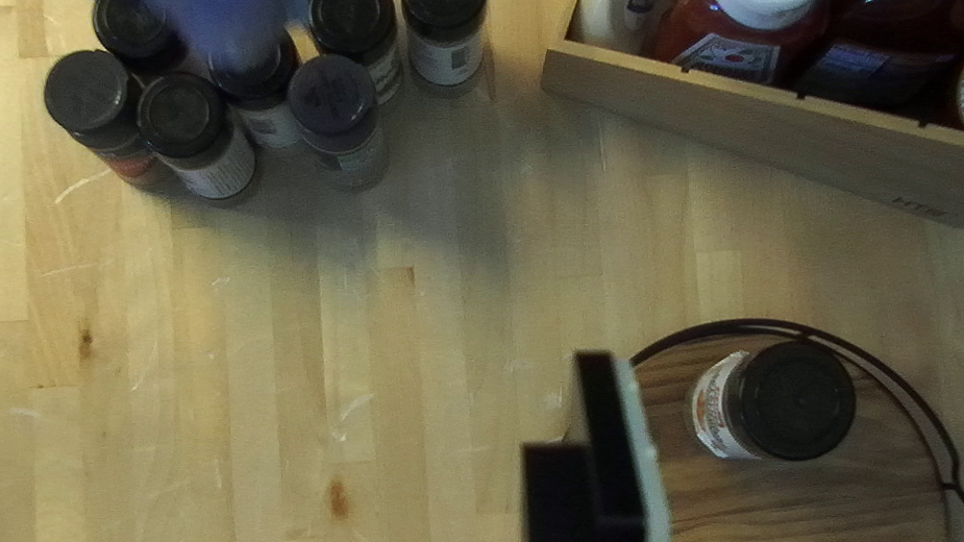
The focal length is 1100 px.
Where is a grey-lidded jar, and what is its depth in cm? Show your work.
Location: (330, 91)
Edges: (302, 136), (377, 108)
Span in pixels = sqrt((377 - 302)^2 + (136 - 108)^2) = 80 px
Physical span: about 4.0 cm
Distance from the camera = focal length * physical span / span in pixels = 1100 * 4.0 / 80 = 55.0 cm
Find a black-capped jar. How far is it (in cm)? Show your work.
Location: (351, 13)
Edges: (315, 42), (397, 33)
Span in pixels = sqrt((397 - 315)^2 + (42 - 33)^2) = 82 px
Physical span: about 4.1 cm
Distance from the camera = focal length * physical span / span in pixels = 1100 * 4.1 / 82 = 55.0 cm
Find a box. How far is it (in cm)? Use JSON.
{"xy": [956, 176], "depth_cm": 59.1}
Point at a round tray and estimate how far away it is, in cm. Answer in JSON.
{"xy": [810, 536], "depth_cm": 62.3}
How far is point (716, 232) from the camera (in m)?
0.657
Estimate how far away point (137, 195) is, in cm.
64.7
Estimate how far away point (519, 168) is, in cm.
65.6
